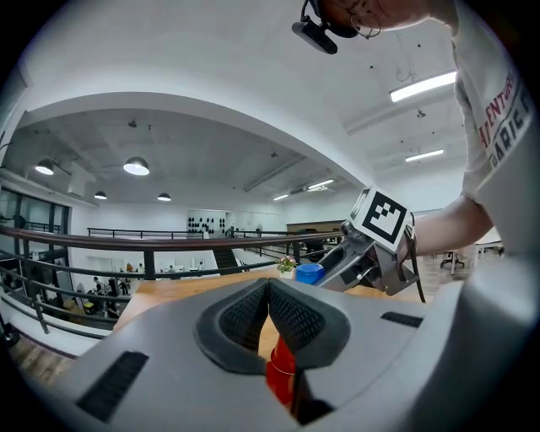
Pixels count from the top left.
what is distance of the spot at 337,156 to the camera
Report lengths in centimetres. Just the number.
195

how far is it the spot at 310,204 to the spot at 337,156
Report lengths in centimetres. Just the number.
362

Is the spot at 341,161 farther from the camera than the spot at 310,204?
Nope.

Need to know the nearer one: the spot at 197,304 or the spot at 252,224.
spot at 197,304

Nearer to camera: the spot at 287,315, or the spot at 289,201?
spot at 287,315

Give an estimate of the distance between the spot at 252,224 and the spot at 287,315. Report lengths in centimetres. Just the number.
542

